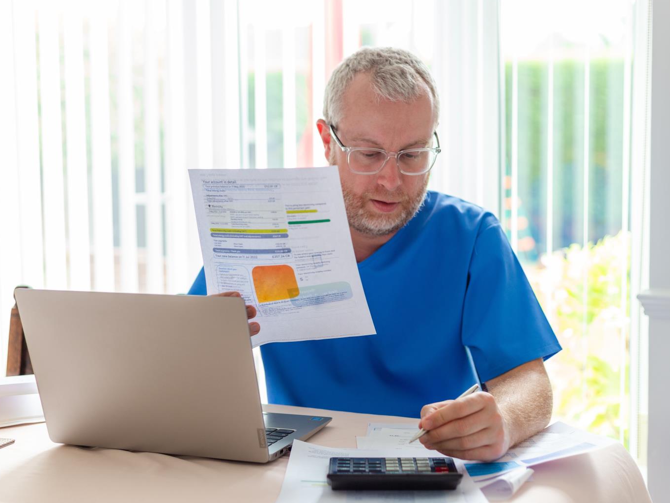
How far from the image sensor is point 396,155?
55.4 inches

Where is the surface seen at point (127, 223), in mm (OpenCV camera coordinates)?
(-795, -105, 2723)

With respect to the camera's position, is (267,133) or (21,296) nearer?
(21,296)

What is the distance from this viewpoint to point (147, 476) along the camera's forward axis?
908mm

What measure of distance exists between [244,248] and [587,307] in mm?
1381

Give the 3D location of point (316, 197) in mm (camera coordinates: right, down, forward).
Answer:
(-28, -82, 1097)

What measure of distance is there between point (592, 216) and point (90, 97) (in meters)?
1.87

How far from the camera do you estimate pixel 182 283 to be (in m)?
2.71

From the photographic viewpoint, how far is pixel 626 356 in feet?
6.99

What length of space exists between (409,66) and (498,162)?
860 millimetres

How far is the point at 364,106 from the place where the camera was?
1.43 m

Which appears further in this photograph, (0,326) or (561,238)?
(0,326)

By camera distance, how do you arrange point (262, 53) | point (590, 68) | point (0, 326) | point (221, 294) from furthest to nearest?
point (0, 326) → point (262, 53) → point (590, 68) → point (221, 294)

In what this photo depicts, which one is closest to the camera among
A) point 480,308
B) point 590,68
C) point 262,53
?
point 480,308

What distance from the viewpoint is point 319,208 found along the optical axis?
1104 millimetres

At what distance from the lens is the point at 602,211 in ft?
7.03

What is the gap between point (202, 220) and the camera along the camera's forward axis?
112 centimetres

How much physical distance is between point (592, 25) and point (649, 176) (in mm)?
545

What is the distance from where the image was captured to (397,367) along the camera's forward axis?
1.44m

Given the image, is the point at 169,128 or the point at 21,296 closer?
the point at 21,296

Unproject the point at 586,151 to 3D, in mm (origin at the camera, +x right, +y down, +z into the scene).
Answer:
(747, -297, 2151)

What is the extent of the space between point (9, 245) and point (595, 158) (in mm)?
2276

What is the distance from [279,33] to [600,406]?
162 centimetres
